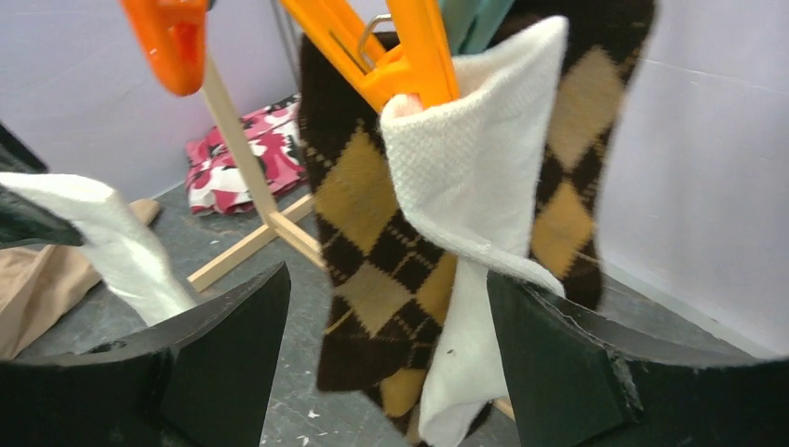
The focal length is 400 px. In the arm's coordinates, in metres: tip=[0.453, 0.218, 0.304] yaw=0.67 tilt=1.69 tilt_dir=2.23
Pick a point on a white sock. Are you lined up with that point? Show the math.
White sock: at (464, 144)
Spot straight below the gripper: (388, 270)
Error right in the image ≈ 0.025 m
Error up in the image ≈ -0.013 m (measured in the arm's xy plane; from this camera angle, the point appears above the landing spot)
Image right, in the arm's axes = (cos(yaw), sin(yaw)) = (cos(0.67), sin(0.67)) = (0.784, 0.621)
Image up, in the arm's axes = (-sin(yaw), cos(yaw)) = (-0.621, 0.784)
Move = error right × image right + error up × image up = 0.025 × (0.784, 0.621) + (-0.013) × (-0.621, 0.784) = (0.028, 0.005) m
Target = tip + move = (0.453, 0.218) + (0.028, 0.005) = (0.481, 0.223) m
Length of the move = √(0.028² + 0.005²) = 0.028 m
Lined up (within 0.02 m)? 0.028 ≥ 0.02, so no
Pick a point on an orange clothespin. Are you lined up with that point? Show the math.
Orange clothespin: at (160, 36)
Spot straight below the gripper: (388, 270)
Error right in the image ≈ -0.062 m
Error up in the image ≈ 0.031 m
Image right, in the arm's axes = (cos(yaw), sin(yaw)) = (cos(0.67), sin(0.67)) = (0.784, 0.621)
Image up, in the arm's axes = (-sin(yaw), cos(yaw)) = (-0.621, 0.784)
Move = error right × image right + error up × image up = -0.062 × (0.784, 0.621) + 0.031 × (-0.621, 0.784) = (-0.068, -0.014) m
Target = tip + move = (0.453, 0.218) + (-0.068, -0.014) = (0.385, 0.204) m
Length of the move = √((-0.068)² + (-0.014)²) = 0.069 m
Lined up (within 0.02 m)? 0.069 ≥ 0.02, so no
